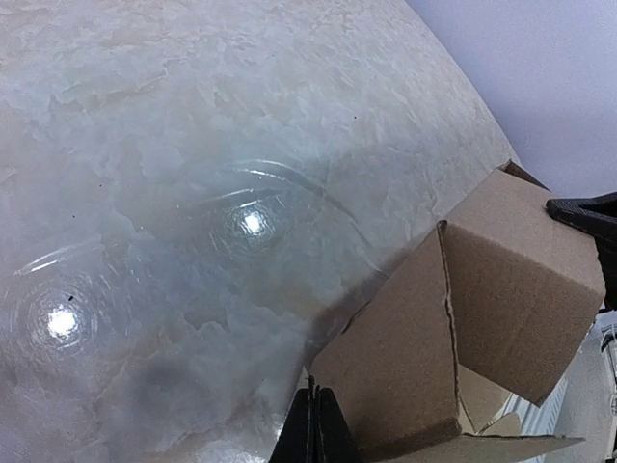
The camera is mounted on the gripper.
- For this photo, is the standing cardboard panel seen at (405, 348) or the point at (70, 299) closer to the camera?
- the standing cardboard panel seen at (405, 348)
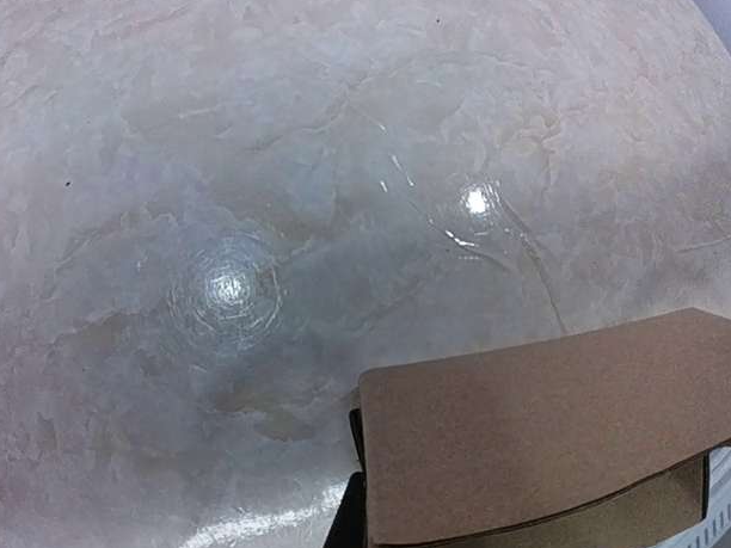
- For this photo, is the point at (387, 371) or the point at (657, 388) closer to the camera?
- the point at (657, 388)
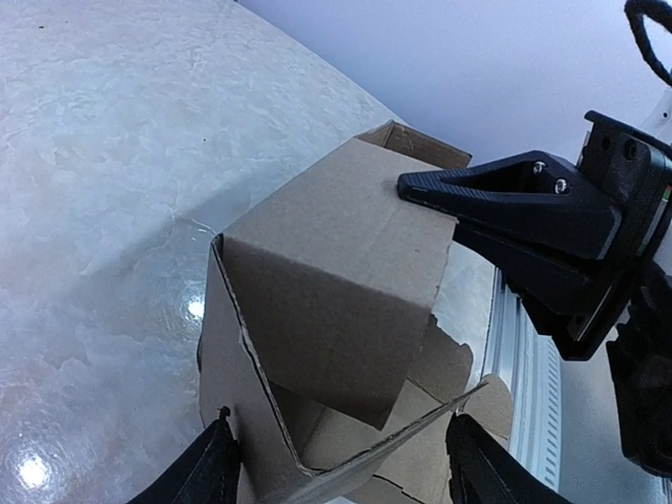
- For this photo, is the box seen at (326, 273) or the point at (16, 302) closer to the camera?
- the box seen at (326, 273)
